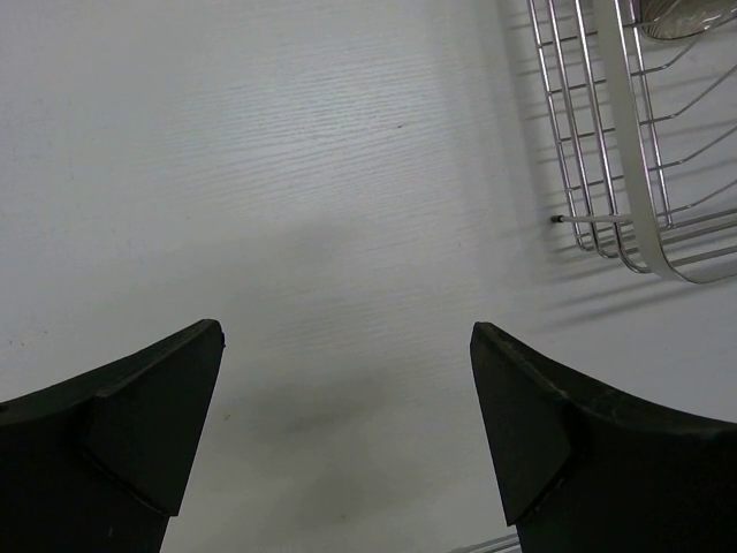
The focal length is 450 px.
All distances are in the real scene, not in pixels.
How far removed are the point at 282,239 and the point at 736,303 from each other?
1.084 feet

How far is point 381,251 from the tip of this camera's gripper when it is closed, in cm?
15.2

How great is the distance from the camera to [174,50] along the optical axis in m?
0.27

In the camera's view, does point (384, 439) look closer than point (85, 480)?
No

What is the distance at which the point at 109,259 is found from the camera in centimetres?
27.9

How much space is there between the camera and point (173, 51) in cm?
27.4

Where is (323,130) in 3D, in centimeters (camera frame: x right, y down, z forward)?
(-2.3, -9.5, 28.6)

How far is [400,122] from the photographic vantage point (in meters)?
0.29

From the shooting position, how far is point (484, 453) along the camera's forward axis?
1.033ft

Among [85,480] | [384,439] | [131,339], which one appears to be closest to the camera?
[85,480]

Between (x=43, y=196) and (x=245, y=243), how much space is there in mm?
125

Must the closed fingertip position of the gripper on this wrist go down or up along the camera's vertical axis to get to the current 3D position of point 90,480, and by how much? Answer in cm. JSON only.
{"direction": "down", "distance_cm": 1.9}

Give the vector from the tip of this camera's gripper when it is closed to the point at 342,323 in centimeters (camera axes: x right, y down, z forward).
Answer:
(-0.6, 1.1, 14.8)

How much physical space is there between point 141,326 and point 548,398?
0.26 meters

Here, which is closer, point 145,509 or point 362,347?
point 145,509

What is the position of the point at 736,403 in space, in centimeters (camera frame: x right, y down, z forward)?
(28.1, 9.2, 33.4)

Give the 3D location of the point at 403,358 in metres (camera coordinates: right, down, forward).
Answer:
(0.029, 0.052, 0.303)

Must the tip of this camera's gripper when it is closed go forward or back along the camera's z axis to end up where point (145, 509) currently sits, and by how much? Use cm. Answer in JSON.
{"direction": "back", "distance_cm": 5.0}

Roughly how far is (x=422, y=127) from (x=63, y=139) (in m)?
0.22

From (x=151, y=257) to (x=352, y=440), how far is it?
0.580 feet

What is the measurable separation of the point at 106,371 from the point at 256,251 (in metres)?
0.19

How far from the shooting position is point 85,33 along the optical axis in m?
0.27

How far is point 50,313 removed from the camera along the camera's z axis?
278 mm

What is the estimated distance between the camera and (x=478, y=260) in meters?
0.30

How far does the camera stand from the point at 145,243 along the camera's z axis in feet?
0.92

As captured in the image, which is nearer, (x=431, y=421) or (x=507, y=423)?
(x=507, y=423)

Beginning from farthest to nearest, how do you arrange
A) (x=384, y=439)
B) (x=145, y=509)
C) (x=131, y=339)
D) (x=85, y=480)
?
(x=384, y=439) > (x=131, y=339) > (x=145, y=509) > (x=85, y=480)
